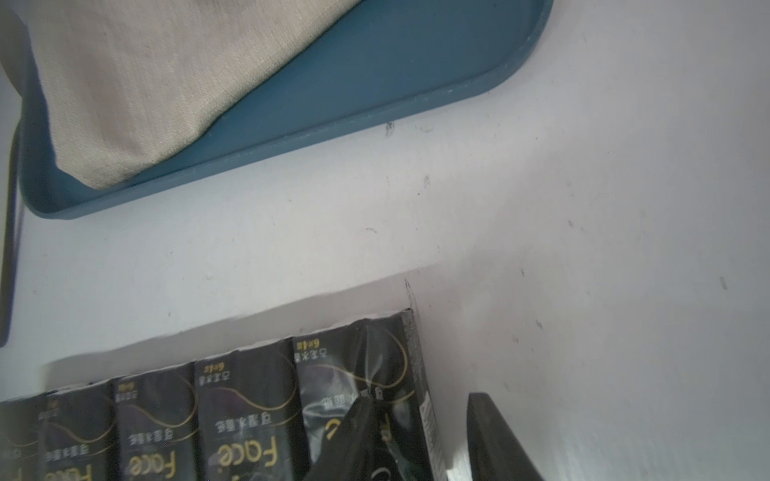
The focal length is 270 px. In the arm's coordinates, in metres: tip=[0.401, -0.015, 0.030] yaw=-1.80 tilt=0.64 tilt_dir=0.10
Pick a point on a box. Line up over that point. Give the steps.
Box: pixel (250, 413)
Spot straight below the gripper: (410, 403)
Offset right in the picture ≈ -0.062 m
Offset up in the picture ≈ -0.007 m
Picture right, in the arm's axes = (cos(yaw), sin(yaw)) = (cos(-1.80), sin(-1.80)) = (-0.227, -0.974)
Picture up, in the arm's axes = (-sin(yaw), cos(yaw)) = (0.974, -0.227)
Move = offset right × picture right + offset up × picture up = -0.062 × (-0.227, -0.974) + (-0.007) × (0.974, -0.227) = (0.007, 0.062) m
Goal = tip + move = (0.401, -0.015) + (0.007, 0.062) = (0.408, 0.047) m
Distance to move = √(0.007² + 0.062²) = 0.062 m
Lined up before the move (within 0.02 m)? 0.062 ≥ 0.02, so no
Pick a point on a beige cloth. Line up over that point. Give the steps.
Beige cloth: pixel (145, 67)
Spot straight below the gripper: (410, 403)
Offset right in the picture ≈ -0.140 m
Offset up in the picture ≈ 0.144 m
Picture right, in the arm's axes = (cos(yaw), sin(yaw)) = (cos(-1.80), sin(-1.80)) = (-0.227, -0.974)
Picture up, in the arm's axes = (-sin(yaw), cos(yaw)) = (0.974, -0.227)
Move = offset right × picture right + offset up × picture up = -0.140 × (-0.227, -0.974) + 0.144 × (0.974, -0.227) = (0.172, 0.104) m
Goal = tip + move = (0.401, -0.015) + (0.172, 0.104) = (0.573, 0.089) m
Distance to move = √(0.172² + 0.104²) = 0.201 m
Lined up before the move (within 0.02 m)? 0.201 ≥ 0.02, so no
